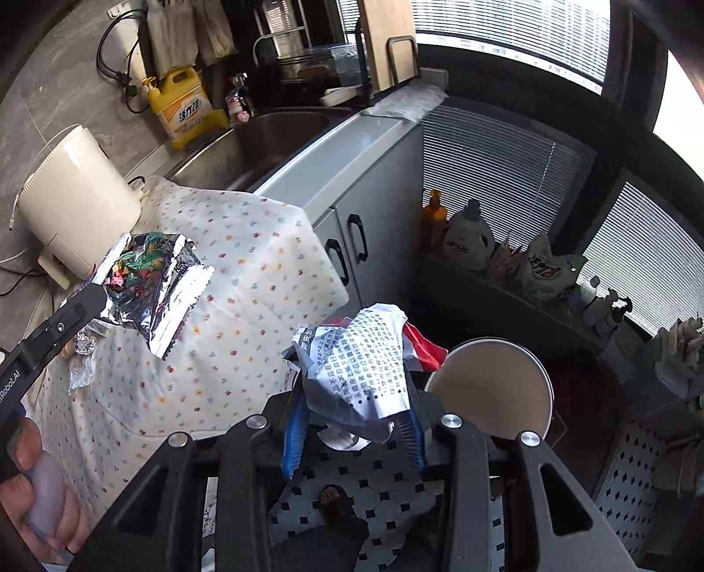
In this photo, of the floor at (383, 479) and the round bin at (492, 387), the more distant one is the floor.
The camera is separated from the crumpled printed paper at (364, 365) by 0.087 meters.
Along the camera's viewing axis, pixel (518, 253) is 0.691 meters out.
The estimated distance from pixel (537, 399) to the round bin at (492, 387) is 0.148 meters.
